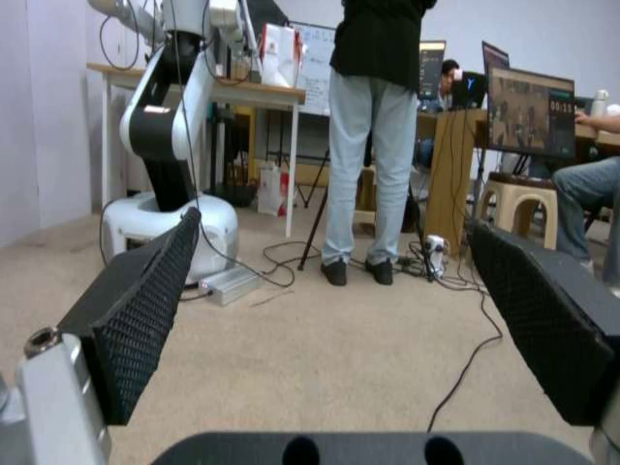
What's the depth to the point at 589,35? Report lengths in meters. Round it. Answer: 4.00 m.
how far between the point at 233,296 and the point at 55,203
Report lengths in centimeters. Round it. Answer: 127 cm.
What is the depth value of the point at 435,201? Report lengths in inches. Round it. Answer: 90 in.
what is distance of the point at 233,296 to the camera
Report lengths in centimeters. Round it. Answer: 124 cm.
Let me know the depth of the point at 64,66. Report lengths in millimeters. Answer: 1748 mm.
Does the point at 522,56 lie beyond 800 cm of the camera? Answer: No.
